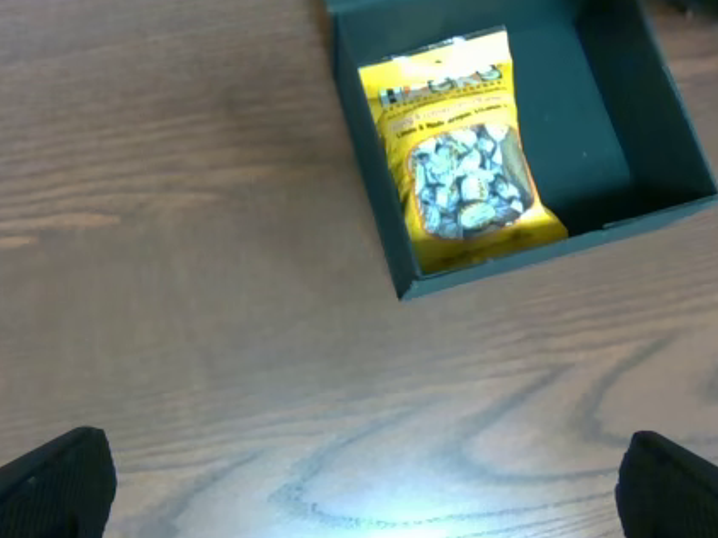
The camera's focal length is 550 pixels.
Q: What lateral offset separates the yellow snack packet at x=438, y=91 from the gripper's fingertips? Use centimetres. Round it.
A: In the left-right direction, the yellow snack packet at x=438, y=91 is displaced from the claw by 6 cm right.
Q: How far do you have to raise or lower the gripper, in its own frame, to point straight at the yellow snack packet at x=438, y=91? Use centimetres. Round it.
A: In the eye-in-hand camera, the up/down gap between the gripper's aim and the yellow snack packet at x=438, y=91 is 1 cm up.
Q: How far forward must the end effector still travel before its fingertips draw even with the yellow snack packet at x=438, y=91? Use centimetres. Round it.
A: The yellow snack packet at x=438, y=91 lies ahead of the gripper tips, along the gripper axis, by 34 cm.
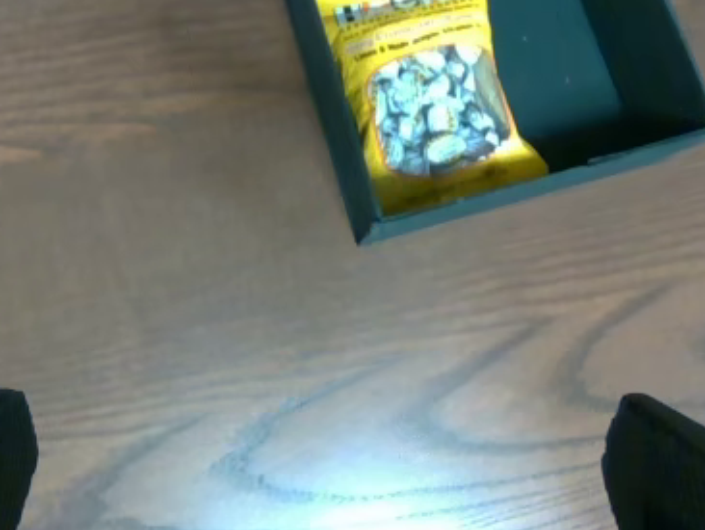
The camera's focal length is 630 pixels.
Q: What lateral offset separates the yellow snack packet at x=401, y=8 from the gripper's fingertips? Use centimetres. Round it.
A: In the left-right direction, the yellow snack packet at x=401, y=8 is displaced from the claw by 5 cm right.
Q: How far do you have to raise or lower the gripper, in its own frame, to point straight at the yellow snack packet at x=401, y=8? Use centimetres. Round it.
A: In the eye-in-hand camera, the up/down gap between the gripper's aim and the yellow snack packet at x=401, y=8 is 1 cm up.
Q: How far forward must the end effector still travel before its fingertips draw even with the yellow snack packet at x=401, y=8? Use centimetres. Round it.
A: The yellow snack packet at x=401, y=8 lies ahead of the gripper tips, along the gripper axis, by 34 cm.
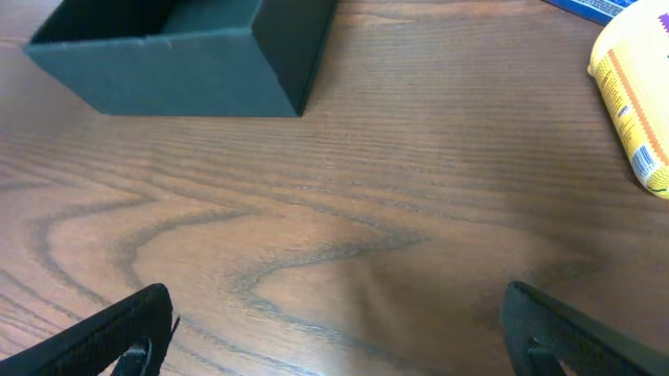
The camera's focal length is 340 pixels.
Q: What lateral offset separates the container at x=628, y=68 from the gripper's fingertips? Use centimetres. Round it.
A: In the left-right direction, the container at x=628, y=68 is displaced from the claw by 14 cm right.
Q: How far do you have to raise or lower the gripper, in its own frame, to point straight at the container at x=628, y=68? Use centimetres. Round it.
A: In the eye-in-hand camera, the up/down gap between the gripper's aim and the container at x=628, y=68 is 6 cm up.
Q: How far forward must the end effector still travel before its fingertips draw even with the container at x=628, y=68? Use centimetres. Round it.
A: The container at x=628, y=68 lies ahead of the gripper tips, along the gripper axis, by 10 cm.
